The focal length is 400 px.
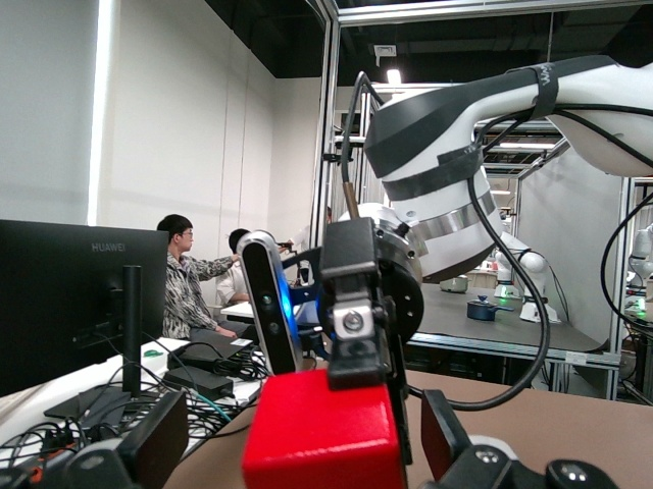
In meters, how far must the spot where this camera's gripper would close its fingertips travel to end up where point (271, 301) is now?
0.13

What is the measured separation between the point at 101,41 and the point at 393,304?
3248 mm

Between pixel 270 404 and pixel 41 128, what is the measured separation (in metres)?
2.88

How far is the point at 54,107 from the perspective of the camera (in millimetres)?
2401

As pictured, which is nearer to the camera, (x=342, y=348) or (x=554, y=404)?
(x=342, y=348)

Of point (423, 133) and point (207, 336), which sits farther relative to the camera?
point (207, 336)

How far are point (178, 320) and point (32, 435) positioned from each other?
176.7 cm

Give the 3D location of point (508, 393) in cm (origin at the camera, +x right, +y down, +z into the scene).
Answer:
(15.9, 12.9, 35.0)

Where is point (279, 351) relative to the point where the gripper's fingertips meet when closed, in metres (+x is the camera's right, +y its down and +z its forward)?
(-0.026, 0.012, 0.122)

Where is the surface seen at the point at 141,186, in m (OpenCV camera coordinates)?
(-1.492, -0.494, 3.115)

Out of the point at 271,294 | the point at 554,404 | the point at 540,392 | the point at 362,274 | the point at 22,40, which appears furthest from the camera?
the point at 22,40

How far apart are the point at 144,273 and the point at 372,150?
89.1 cm

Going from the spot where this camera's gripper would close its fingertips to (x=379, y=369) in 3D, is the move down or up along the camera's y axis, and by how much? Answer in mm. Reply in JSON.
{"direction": "up", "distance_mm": 20}

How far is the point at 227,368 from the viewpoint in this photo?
3.685 feet

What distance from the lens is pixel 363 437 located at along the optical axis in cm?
11.8

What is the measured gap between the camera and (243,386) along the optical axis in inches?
42.65

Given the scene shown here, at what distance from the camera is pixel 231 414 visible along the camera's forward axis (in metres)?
0.91

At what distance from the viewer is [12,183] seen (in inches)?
86.52

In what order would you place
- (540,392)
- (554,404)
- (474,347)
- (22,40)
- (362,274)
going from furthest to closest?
(22,40)
(474,347)
(540,392)
(554,404)
(362,274)

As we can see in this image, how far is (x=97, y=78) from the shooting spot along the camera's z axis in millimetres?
2675

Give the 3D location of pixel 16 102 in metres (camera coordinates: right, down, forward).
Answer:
(-1.753, -0.824, 2.198)

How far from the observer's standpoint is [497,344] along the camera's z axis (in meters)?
1.88

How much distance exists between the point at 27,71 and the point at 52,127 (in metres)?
0.31

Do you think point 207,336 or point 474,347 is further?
point 474,347

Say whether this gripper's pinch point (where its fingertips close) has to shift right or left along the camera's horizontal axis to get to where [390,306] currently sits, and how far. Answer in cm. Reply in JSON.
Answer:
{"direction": "right", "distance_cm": 4.5}

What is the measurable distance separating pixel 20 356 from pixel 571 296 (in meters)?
2.68

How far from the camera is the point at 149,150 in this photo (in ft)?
10.45
